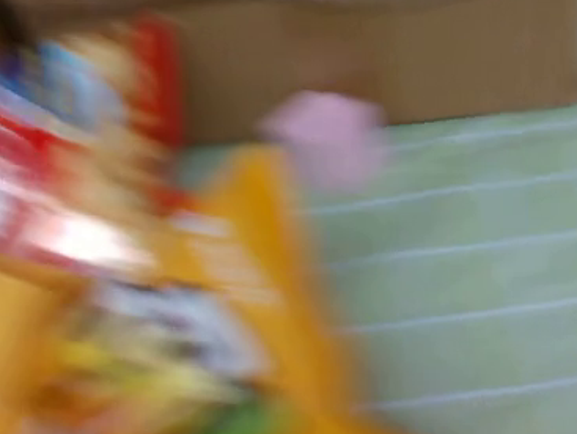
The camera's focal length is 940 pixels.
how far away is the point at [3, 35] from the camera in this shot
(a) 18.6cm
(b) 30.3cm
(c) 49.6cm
c
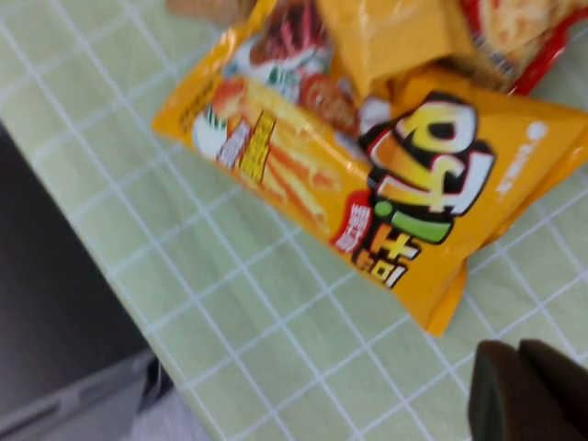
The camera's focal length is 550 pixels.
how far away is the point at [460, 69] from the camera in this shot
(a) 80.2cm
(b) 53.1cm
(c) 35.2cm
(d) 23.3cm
c
